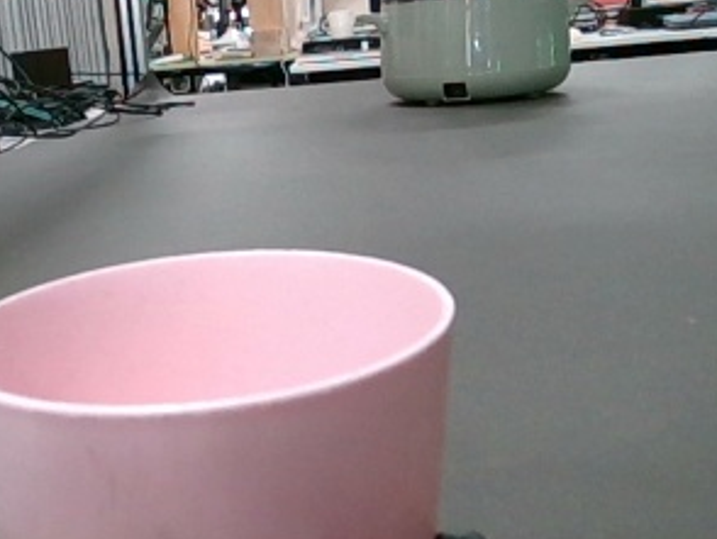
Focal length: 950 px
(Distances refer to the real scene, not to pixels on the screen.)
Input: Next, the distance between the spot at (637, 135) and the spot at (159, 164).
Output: 43.3 centimetres
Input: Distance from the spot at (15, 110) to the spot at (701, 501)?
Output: 131.7 centimetres
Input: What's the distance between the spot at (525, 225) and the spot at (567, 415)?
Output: 26.2 centimetres
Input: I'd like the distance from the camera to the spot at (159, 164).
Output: 89.4 centimetres
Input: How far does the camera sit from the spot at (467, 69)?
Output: 119.4 centimetres
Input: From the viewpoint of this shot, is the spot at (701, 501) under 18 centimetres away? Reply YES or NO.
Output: NO
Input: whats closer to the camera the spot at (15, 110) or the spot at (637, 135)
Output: The spot at (637, 135)
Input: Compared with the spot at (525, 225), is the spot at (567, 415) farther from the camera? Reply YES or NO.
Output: NO
